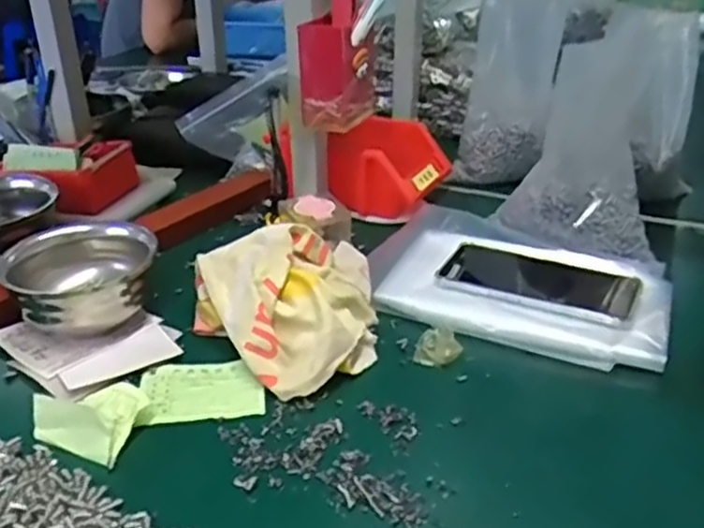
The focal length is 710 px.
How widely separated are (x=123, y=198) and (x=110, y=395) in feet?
1.123

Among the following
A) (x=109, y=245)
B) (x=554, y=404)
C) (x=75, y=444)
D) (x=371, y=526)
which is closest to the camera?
(x=371, y=526)

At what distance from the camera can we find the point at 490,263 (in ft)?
2.275

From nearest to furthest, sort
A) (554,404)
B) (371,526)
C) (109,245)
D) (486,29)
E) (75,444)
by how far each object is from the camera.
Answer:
1. (371,526)
2. (75,444)
3. (554,404)
4. (109,245)
5. (486,29)

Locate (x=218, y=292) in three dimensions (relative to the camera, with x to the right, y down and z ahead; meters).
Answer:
(-0.108, 0.023, 0.576)

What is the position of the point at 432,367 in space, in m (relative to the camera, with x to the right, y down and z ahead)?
(0.063, 0.081, 0.557)

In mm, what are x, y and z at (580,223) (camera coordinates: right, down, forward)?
(213, -38, 664)

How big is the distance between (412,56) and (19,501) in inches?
27.62

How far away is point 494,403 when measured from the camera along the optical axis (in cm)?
52.1

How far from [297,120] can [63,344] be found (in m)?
0.303

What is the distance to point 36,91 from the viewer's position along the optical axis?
84.0 cm

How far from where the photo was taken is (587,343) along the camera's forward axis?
1.839 ft

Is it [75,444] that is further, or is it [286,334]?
[286,334]

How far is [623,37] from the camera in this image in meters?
0.708

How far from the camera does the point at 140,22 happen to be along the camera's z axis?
1494 millimetres

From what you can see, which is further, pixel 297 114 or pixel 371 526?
pixel 297 114

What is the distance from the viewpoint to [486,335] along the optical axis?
0.596 m

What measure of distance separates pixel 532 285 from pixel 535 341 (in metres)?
0.124

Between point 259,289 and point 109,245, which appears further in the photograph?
point 109,245

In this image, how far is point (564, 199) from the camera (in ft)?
2.128

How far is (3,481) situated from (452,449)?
28.8 cm

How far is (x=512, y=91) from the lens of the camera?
32.59 inches

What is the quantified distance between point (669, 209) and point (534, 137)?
0.170m
